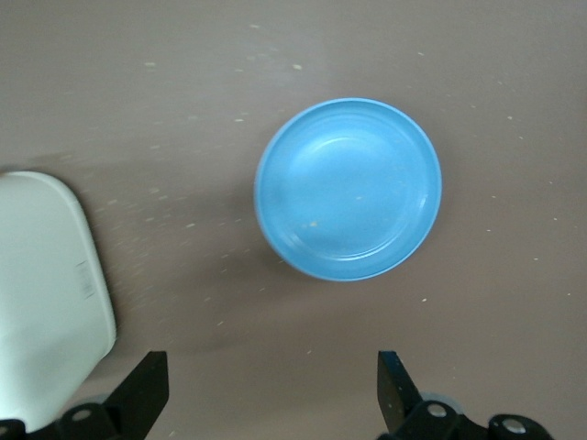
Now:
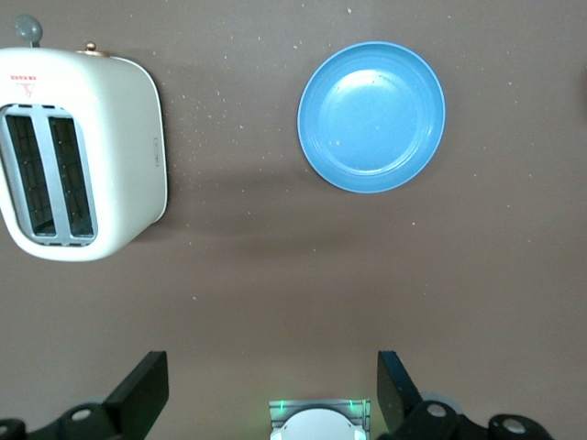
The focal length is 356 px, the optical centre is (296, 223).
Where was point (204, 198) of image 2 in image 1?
[162, 315]
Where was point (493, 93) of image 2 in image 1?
[492, 132]
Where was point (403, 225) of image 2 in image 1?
[412, 303]
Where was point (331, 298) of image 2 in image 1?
[341, 403]
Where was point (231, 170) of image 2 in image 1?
[189, 277]
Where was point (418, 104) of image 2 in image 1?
[404, 162]
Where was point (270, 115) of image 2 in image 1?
[223, 204]
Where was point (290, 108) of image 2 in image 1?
[247, 192]
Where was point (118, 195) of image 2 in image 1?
[19, 373]
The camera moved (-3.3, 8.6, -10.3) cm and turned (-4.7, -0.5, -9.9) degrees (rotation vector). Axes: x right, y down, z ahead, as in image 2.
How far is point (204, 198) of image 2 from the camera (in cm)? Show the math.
Same point in image 1: (162, 315)
Lens distortion: small
Corrected for the turn = (162, 315) rotated by (4.7, 0.5, 9.9) degrees = (156, 261)
Parallax in y = 261 - 198 = 63 px
Pixels from centre = 261 - 223 = 38 px
Depth = (focal length * move down - pixels from centre * move ahead) / parallax = (356 * 8.6 - 38 * (-10.3)) / 63 = (3061.6 - (-391.4)) / 63 = 3453 / 63 = 54.8 cm
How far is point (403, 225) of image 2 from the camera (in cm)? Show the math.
Same point in image 1: (412, 303)
Lens distortion: small
Corrected for the turn = (412, 303) rotated by (4.7, 0.5, 9.9) degrees = (401, 292)
Parallax in y = 292 - 225 = 67 px
Pixels from centre = 292 - 223 = 69 px
Depth = (focal length * move down - pixels from centre * move ahead) / parallax = (356 * 8.6 - 69 * (-10.3)) / 67 = (3061.6 - (-710.7)) / 67 = 3772.3 / 67 = 56.3 cm
